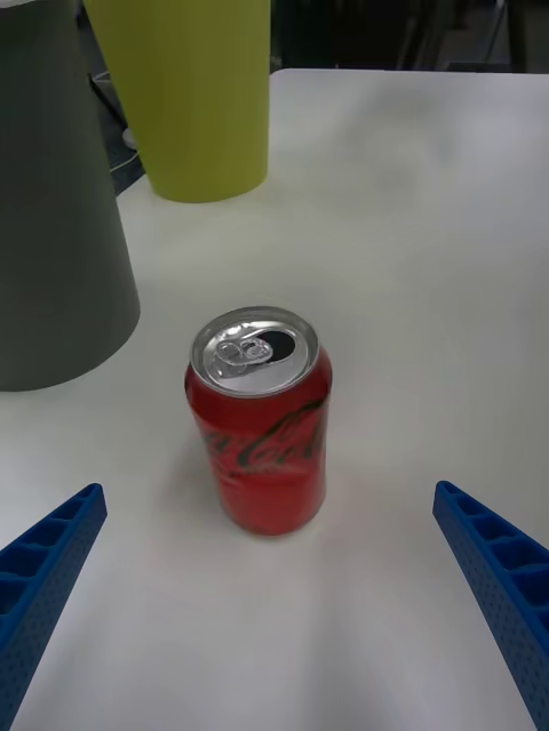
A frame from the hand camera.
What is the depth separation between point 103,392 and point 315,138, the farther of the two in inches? Approx. 13.1in.
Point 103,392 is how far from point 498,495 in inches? Approx. 11.5in.
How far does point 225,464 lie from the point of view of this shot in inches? Approx. 8.2in.
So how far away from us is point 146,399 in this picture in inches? Approx. 13.7in.
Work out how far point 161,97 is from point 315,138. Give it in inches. Approx. 11.4in.
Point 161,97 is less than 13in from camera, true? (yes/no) No.
